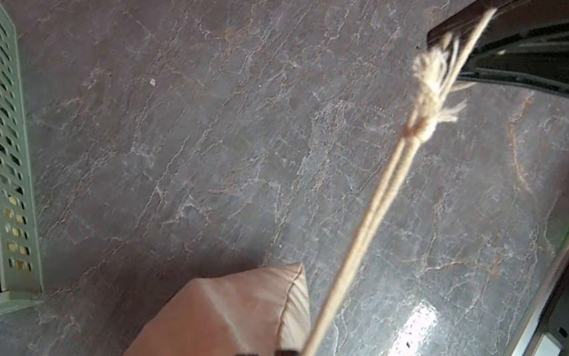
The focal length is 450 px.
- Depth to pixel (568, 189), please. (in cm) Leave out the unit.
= 53
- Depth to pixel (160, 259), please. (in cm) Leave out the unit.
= 42
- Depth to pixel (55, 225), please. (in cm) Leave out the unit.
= 40
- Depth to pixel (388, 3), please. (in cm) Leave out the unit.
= 54
